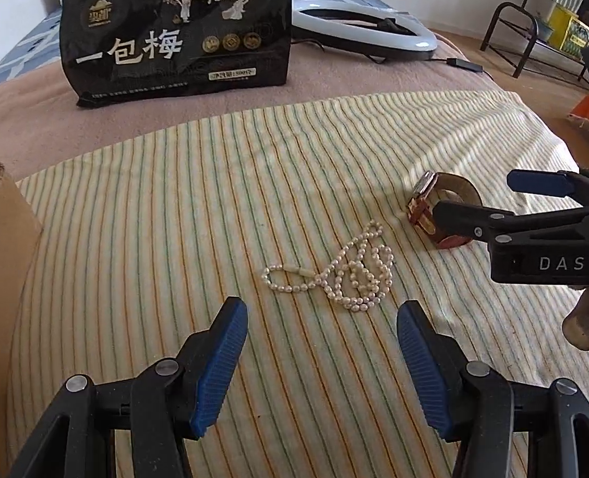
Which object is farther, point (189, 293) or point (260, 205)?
point (260, 205)

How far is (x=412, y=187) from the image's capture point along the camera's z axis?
0.231 metres

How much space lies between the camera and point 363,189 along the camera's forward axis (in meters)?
0.225

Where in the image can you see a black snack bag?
[178, 25]

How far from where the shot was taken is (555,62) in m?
1.595

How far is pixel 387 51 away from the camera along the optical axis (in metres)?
0.345

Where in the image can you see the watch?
(420, 198)

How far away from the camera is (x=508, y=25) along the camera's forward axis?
1.184 meters

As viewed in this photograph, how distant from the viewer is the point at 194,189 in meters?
0.212

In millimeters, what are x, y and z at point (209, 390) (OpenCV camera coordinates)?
(-22, 39, 75)

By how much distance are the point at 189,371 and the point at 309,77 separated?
0.323 meters

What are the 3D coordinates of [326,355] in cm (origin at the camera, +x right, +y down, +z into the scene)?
(1.6, 6.1, 15.9)

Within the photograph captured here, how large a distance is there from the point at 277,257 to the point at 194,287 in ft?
0.170

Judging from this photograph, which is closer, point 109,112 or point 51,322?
point 51,322

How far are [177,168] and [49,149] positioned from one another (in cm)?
14.8

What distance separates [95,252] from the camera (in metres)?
0.178

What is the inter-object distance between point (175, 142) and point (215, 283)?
0.421ft

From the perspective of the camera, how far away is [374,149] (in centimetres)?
25.0

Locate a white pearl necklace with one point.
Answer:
[345,271]

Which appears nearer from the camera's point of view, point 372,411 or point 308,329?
point 372,411
